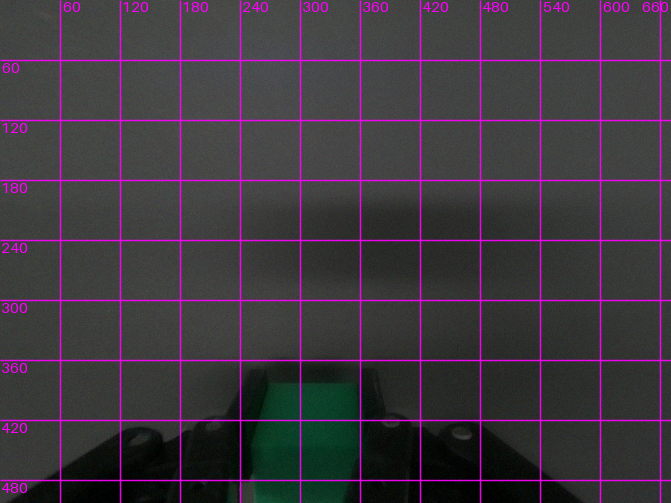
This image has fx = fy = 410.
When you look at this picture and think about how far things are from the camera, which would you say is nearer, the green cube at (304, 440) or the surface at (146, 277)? green cube at (304, 440)
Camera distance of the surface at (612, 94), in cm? 13.6
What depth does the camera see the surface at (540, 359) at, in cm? 15.8
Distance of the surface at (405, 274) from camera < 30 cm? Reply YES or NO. YES
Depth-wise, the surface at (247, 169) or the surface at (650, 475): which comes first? surface at (247, 169)
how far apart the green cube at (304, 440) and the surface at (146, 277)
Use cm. 8.4
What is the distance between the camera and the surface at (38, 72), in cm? 13.6
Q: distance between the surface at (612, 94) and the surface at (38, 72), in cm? 19.4
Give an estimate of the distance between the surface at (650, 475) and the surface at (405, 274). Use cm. 13.6
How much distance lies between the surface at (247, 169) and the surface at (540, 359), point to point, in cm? 13.3
